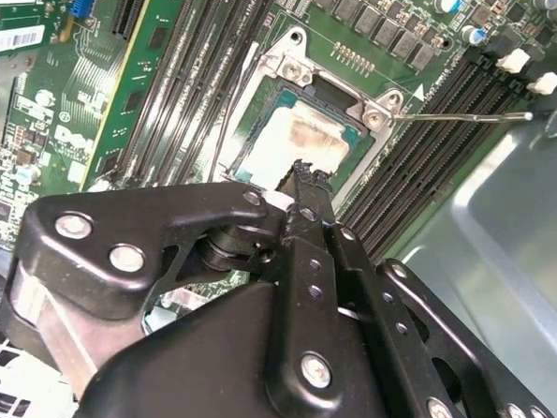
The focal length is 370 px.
distance camera to the spot at pixel (383, 27): 15.9 cm.
farther from viewpoint the spot at pixel (209, 235) vs the spot at pixel (426, 229): The spot at pixel (426, 229).
the spot at pixel (348, 103) observed depth: 18.1 cm.
nearer item, the spot at pixel (208, 180) vs the spot at pixel (361, 388): The spot at pixel (361, 388).
the spot at pixel (438, 275) depth from viewpoint: 19.6 cm.
